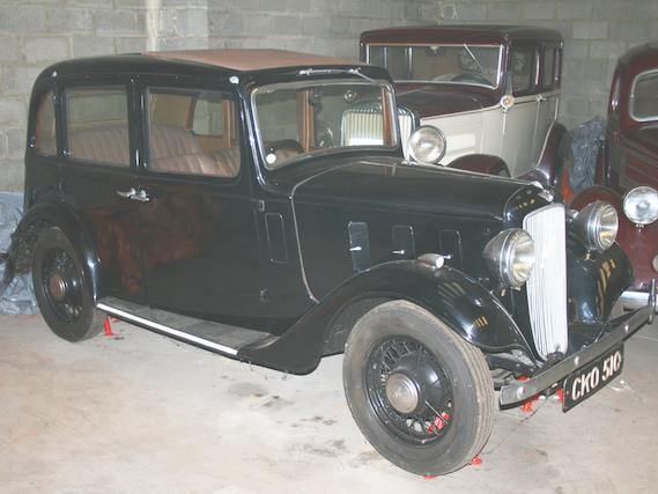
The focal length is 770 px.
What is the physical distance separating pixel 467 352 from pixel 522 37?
14.9 feet

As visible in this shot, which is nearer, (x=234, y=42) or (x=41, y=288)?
(x=41, y=288)

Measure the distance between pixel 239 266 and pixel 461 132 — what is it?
3112 millimetres

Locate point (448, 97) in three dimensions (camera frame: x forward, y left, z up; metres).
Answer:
(6.57, -1.01, 1.27)

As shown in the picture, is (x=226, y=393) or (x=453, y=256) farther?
(x=226, y=393)

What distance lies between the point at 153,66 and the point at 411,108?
8.09 ft

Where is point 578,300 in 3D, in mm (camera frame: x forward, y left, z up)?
(3593, -1157, -246)

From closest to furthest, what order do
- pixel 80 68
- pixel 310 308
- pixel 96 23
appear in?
pixel 310 308 < pixel 80 68 < pixel 96 23

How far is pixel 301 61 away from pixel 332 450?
1950mm

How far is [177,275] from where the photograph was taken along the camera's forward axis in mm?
4118

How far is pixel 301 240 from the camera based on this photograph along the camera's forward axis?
3.64 metres

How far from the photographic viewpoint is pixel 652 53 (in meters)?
5.47

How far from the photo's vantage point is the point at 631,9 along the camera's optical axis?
29.3 ft

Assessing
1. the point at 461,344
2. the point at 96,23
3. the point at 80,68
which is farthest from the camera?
the point at 96,23

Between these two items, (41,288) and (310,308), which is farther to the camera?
(41,288)

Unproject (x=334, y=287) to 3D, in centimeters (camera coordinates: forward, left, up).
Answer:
(358, -3, -19)

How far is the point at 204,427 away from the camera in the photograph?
146 inches

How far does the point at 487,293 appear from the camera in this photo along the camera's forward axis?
3.12 meters

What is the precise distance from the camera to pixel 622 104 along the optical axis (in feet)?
17.9

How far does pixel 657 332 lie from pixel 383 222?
2.49 meters

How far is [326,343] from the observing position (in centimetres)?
351

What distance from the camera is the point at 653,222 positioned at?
4481 mm

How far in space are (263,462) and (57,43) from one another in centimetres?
420
